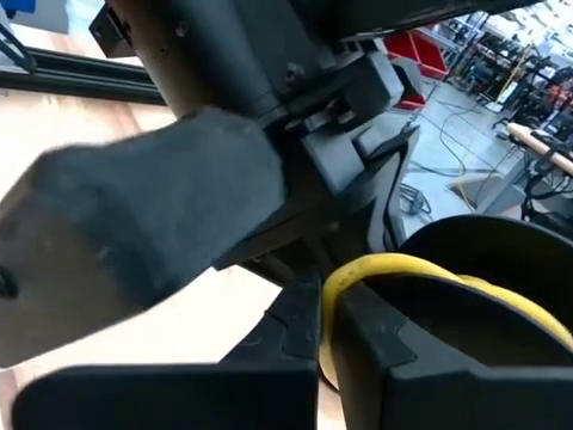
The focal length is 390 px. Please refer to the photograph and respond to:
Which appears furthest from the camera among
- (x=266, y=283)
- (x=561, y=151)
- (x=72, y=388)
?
(x=561, y=151)

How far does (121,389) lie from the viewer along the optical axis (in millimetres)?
35

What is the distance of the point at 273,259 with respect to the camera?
0.407ft

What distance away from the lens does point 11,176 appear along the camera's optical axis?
1.060ft

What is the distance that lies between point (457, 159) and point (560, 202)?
1.911 metres

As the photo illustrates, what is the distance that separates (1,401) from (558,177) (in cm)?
259.1

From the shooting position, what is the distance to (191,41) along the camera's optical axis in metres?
0.096

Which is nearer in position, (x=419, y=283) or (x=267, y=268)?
(x=419, y=283)

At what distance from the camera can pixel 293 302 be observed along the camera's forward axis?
81 millimetres

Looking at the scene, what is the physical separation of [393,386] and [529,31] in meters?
5.313

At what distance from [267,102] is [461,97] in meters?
5.494

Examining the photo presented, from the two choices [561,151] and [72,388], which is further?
[561,151]

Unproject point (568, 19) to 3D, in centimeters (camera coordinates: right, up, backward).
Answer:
(290.0, 200.5, -392.9)

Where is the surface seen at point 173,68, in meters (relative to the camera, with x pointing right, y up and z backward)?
(-0.030, 0.038, -0.102)

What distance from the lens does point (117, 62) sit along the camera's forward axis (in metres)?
0.516

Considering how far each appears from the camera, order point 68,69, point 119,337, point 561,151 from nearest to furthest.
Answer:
point 119,337 → point 68,69 → point 561,151

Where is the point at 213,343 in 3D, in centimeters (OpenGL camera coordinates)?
(-5.4, -9.5, -28.5)

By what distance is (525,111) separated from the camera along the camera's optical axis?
4.398 metres

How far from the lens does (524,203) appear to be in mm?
2284

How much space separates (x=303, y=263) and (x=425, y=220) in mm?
2568

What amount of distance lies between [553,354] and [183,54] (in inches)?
4.43

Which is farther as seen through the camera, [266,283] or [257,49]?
[266,283]

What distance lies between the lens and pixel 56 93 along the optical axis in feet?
1.440
